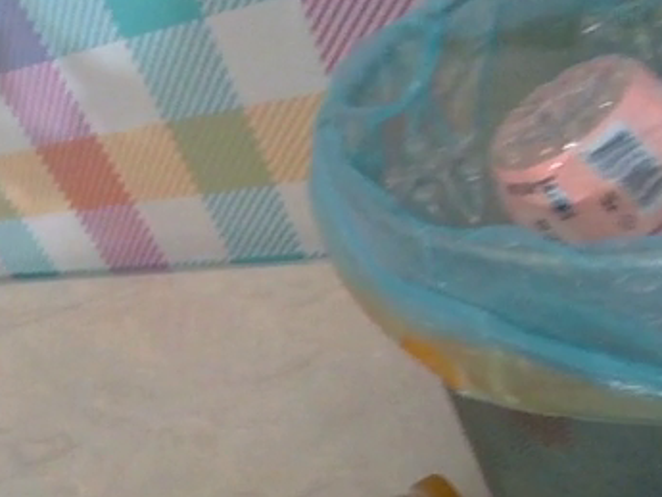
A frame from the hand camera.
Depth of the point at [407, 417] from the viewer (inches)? Estimated at 23.0 in.
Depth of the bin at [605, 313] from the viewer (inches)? Estimated at 10.1 in.
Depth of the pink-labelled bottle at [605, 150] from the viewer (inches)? Estimated at 10.8 in.
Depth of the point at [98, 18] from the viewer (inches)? Estimated at 26.6 in.
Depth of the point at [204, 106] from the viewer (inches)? Estimated at 28.0 in.
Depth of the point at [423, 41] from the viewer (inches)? Estimated at 16.6 in.
